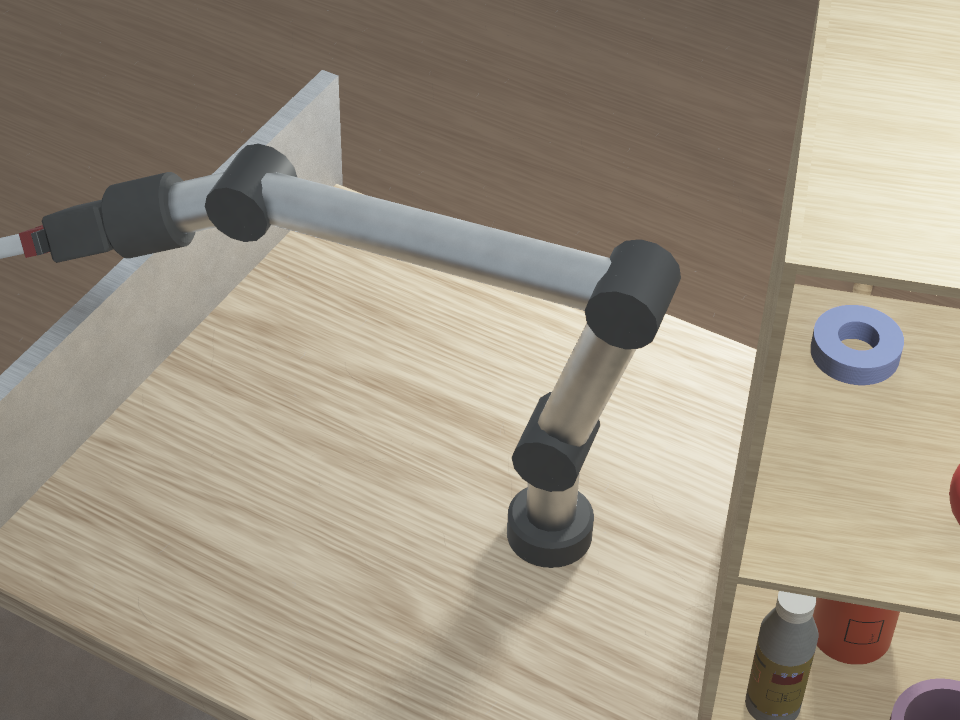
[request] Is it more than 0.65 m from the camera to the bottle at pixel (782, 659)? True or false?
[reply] True.
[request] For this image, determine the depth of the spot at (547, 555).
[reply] Around 1.68 m.
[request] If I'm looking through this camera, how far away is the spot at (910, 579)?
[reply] Around 1.32 m.
